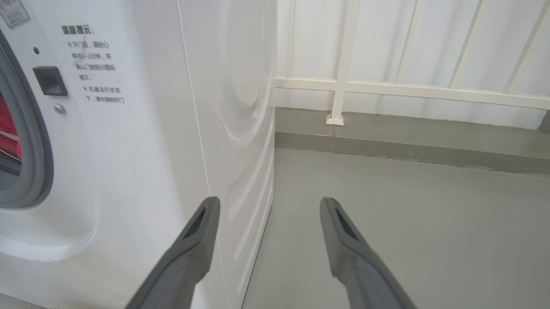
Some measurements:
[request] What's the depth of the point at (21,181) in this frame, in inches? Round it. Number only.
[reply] 10
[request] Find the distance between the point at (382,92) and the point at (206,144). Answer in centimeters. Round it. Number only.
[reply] 102
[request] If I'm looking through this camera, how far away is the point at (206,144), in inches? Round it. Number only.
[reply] 10
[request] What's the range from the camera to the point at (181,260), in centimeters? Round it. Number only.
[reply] 7
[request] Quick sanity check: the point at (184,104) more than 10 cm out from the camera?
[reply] Yes.
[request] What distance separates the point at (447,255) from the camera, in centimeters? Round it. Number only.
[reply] 64
